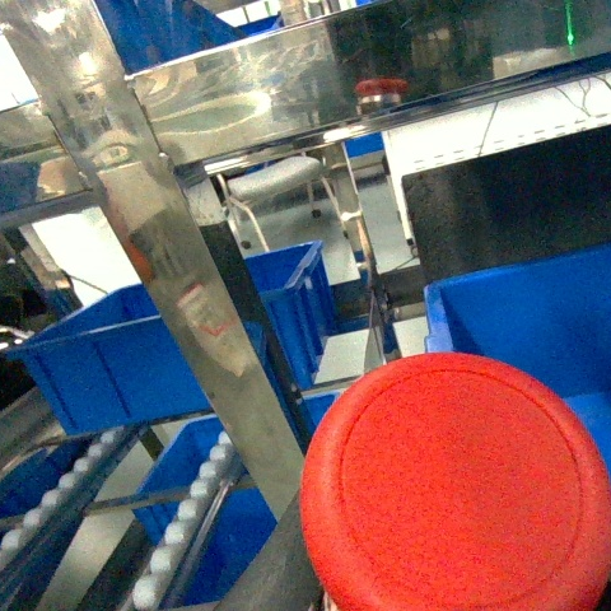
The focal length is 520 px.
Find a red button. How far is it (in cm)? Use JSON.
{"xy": [457, 490], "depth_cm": 6.4}
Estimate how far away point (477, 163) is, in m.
0.492
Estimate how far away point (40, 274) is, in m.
1.023
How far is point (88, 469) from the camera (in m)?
0.739
